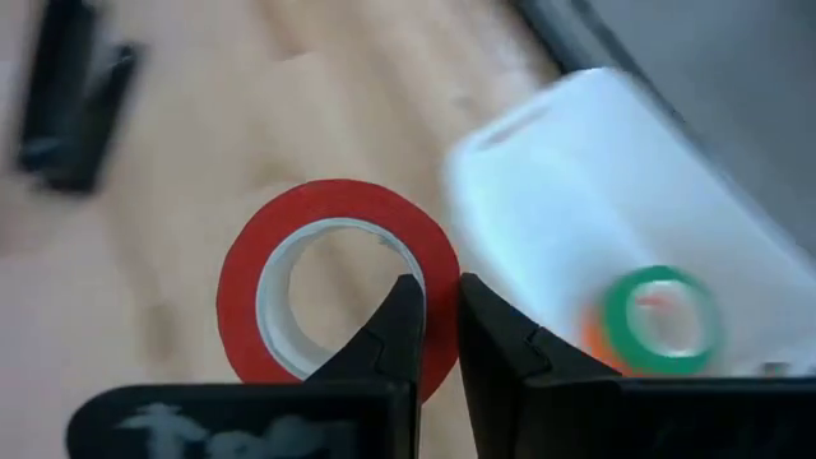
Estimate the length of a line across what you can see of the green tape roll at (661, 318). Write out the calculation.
Real size ≈ 6.4 cm
Edge pixels: (602, 320), (718, 320)
Size in the image = 718 − 602 = 116 px
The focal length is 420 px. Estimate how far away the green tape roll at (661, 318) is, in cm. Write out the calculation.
Distance from the camera = focal length × real size ÷ size in the image = 420 × 6.4 ÷ 116 = 23.2 cm
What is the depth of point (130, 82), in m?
0.288
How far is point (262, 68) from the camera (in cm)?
31.3
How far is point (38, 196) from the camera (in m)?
0.257
